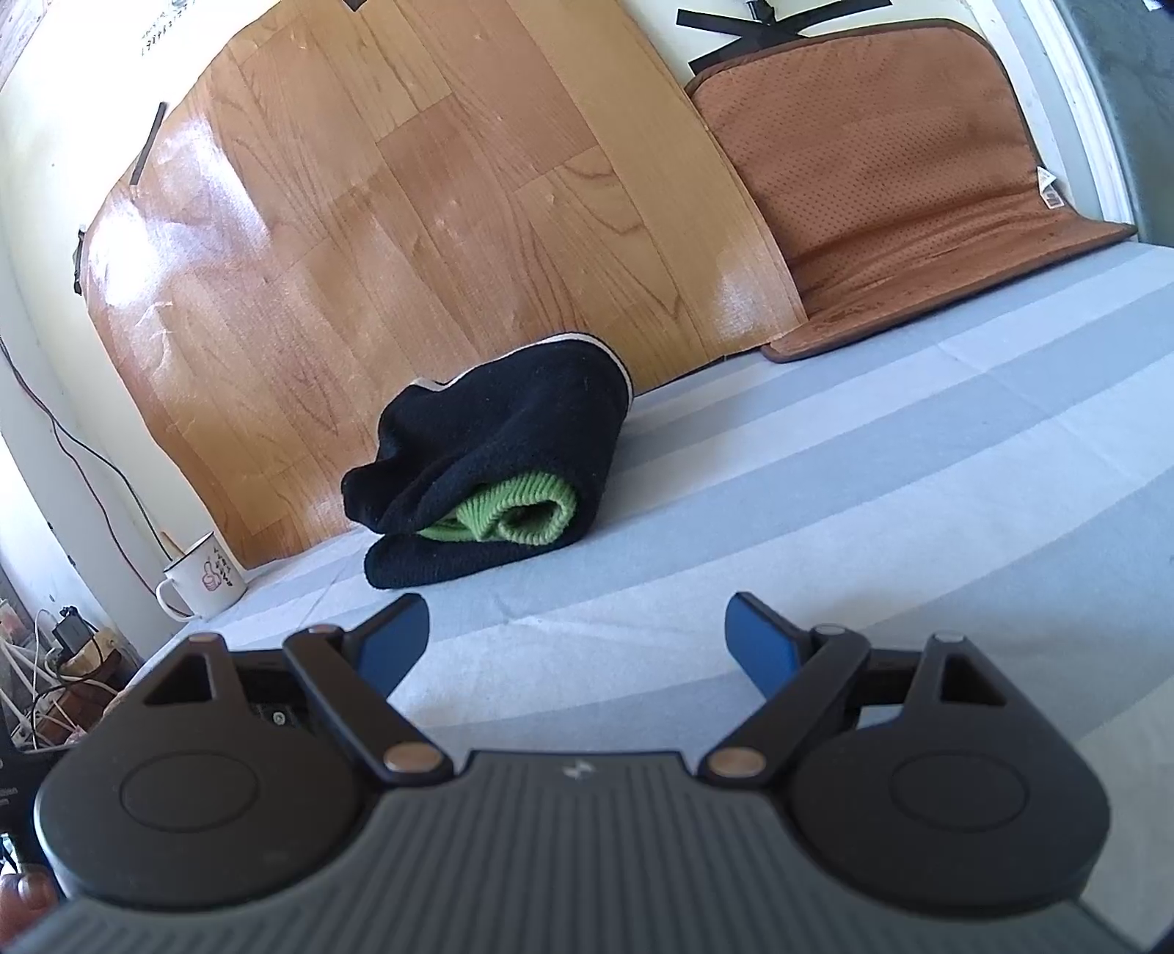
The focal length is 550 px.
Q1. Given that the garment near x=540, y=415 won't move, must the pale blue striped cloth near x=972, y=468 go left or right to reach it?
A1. left

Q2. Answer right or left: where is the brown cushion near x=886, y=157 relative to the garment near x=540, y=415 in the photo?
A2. right

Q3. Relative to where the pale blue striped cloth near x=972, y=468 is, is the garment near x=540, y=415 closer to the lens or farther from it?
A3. farther

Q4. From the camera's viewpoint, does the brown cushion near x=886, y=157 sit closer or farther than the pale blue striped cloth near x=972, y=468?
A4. farther

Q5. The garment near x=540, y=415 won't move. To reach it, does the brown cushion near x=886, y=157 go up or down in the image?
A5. down

